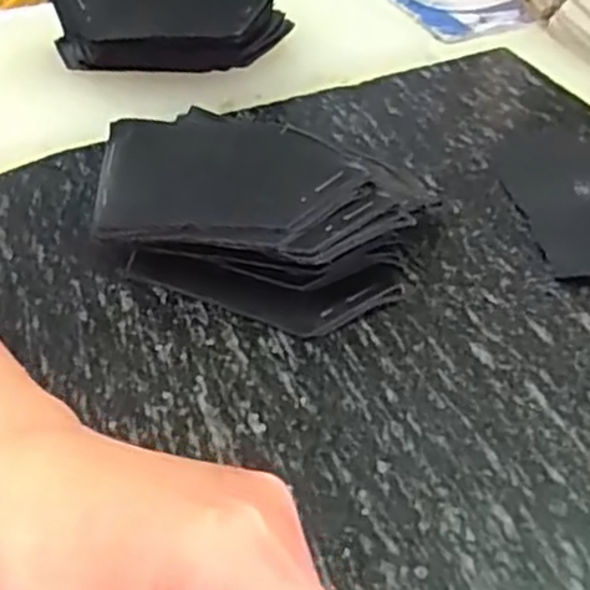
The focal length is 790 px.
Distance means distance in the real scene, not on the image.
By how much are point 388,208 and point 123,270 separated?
12.2 cm

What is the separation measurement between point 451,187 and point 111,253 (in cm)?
17.1

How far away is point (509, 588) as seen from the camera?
0.800 ft

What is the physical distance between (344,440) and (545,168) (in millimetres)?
197

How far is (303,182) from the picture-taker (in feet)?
1.087

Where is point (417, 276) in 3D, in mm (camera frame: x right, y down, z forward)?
(53, -8, 346)

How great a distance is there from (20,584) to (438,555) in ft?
0.415

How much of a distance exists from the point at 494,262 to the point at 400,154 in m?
0.095

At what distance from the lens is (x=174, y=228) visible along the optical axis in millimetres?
330

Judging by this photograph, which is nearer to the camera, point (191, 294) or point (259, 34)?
point (191, 294)

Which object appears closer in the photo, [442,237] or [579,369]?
[579,369]

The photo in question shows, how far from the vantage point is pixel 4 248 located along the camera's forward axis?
37.3 centimetres

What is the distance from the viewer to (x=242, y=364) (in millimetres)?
314

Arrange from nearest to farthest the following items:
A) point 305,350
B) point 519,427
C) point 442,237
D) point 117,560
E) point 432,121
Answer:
point 117,560 → point 519,427 → point 305,350 → point 442,237 → point 432,121

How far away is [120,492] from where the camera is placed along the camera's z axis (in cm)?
19.0

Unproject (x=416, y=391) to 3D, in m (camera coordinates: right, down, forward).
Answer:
(0.045, 0.035, 0.300)

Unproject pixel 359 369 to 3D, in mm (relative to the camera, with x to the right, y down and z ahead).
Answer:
(24, 28, 309)

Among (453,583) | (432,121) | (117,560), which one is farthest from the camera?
(432,121)

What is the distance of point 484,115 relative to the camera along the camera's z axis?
17.68 inches

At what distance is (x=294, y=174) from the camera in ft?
1.105

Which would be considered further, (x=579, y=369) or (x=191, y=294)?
(x=191, y=294)

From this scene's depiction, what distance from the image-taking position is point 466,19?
0.579 metres

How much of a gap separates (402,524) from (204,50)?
312 mm
